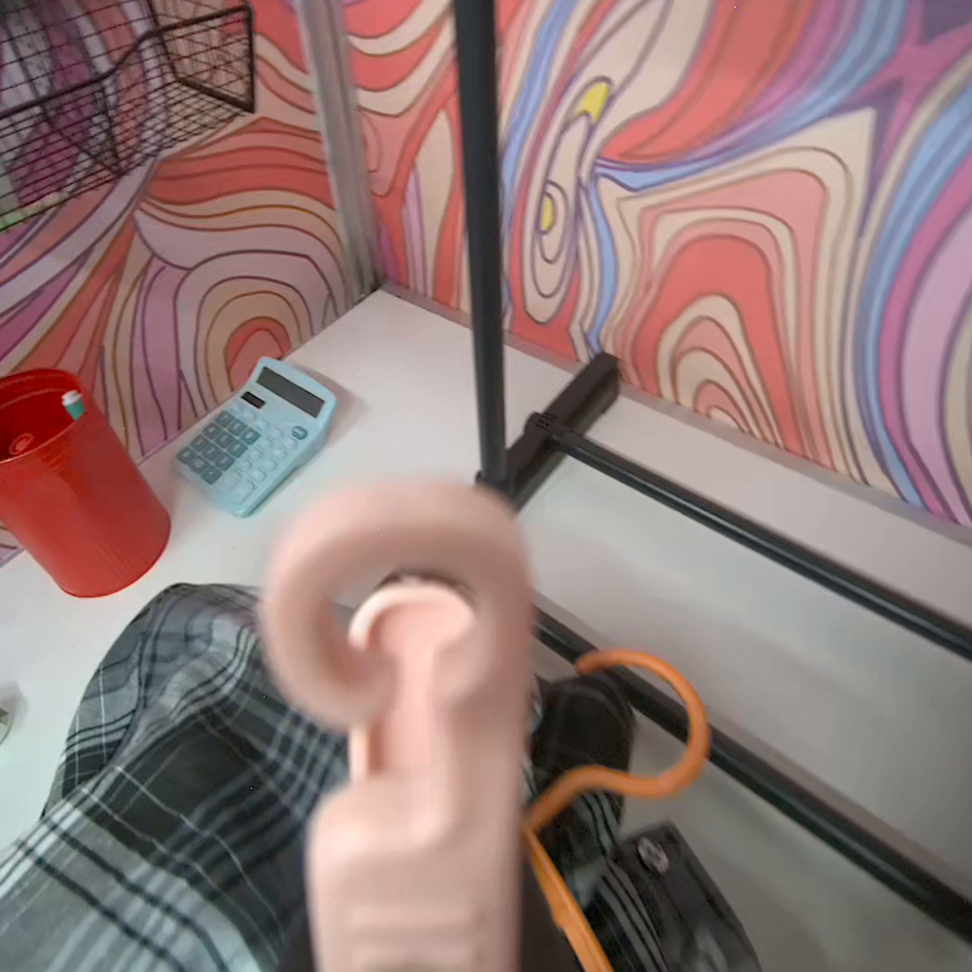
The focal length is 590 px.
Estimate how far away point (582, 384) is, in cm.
57.5
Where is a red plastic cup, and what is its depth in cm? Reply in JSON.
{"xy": [46, 466], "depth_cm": 41.7}
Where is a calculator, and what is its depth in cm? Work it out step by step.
Location: (258, 441)
Opposite edges: (207, 495), (312, 379)
Size in pixels = sqrt((312 - 207)^2 + (495 - 379)^2) = 156 px
Physical size: about 14.9 cm
Distance = focal length * physical size / size in pixels = 590 * 14.9 / 156 = 56.4 cm
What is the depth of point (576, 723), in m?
0.247
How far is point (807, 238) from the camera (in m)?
0.465
